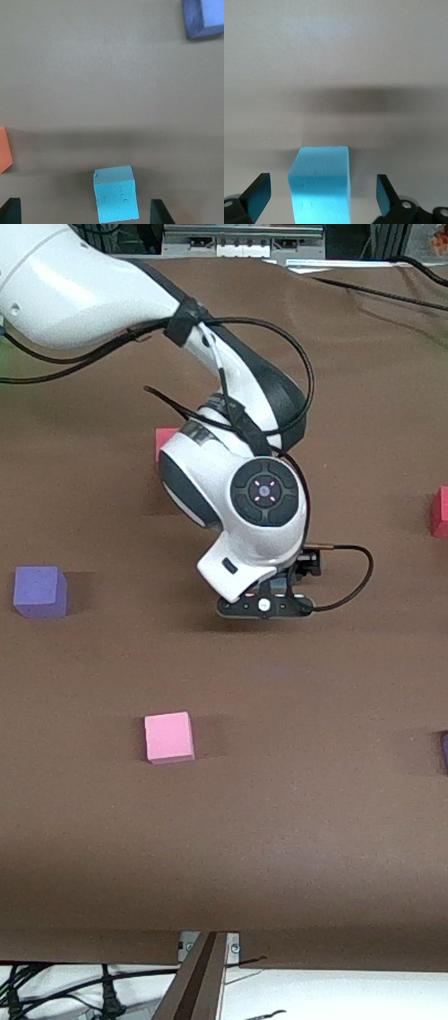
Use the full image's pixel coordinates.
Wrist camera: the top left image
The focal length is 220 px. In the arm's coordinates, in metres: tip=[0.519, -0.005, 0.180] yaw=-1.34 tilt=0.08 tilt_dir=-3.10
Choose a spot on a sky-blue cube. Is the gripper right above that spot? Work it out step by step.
Sky-blue cube: pixel (115, 194)
Spot straight below the gripper: (95, 140)
Offset right in the picture ≈ 0.027 m
Offset up in the picture ≈ -0.063 m
Picture right, in the arm's axes = (cos(yaw), sin(yaw)) = (cos(-1.34), sin(-1.34)) = (0.229, -0.973)
Picture up, in the arm's axes = (-sin(yaw), cos(yaw)) = (0.973, 0.229)
Move = offset right × picture right + offset up × picture up = 0.027 × (0.229, -0.973) + (-0.063) × (0.973, 0.229) = (-0.055, -0.041) m
Goal = tip + move = (0.519, -0.005) + (-0.055, -0.041) = (0.464, -0.046) m
Length of the move = √((-0.055)² + (-0.041)²) = 0.069 m
Lined up (within 0.02 m)? 0.069 ≥ 0.02, so no
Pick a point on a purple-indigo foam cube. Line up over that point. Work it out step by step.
Purple-indigo foam cube: pixel (217, 8)
Spot straight below the gripper: (95, 140)
Offset right in the picture ≈ 0.156 m
Offset up in the picture ≈ 0.180 m
Picture right, in the arm's axes = (cos(yaw), sin(yaw)) = (cos(-1.34), sin(-1.34)) = (0.229, -0.973)
Picture up, in the arm's axes = (-sin(yaw), cos(yaw)) = (0.973, 0.229)
Move = offset right × picture right + offset up × picture up = 0.156 × (0.229, -0.973) + 0.180 × (0.973, 0.229) = (0.211, -0.111) m
Goal = tip + move = (0.519, -0.005) + (0.211, -0.111) = (0.730, -0.116) m
Length of the move = √(0.211² + (-0.111)²) = 0.238 m
Lined up already (within 0.02 m)? 0.238 ≥ 0.02, so no
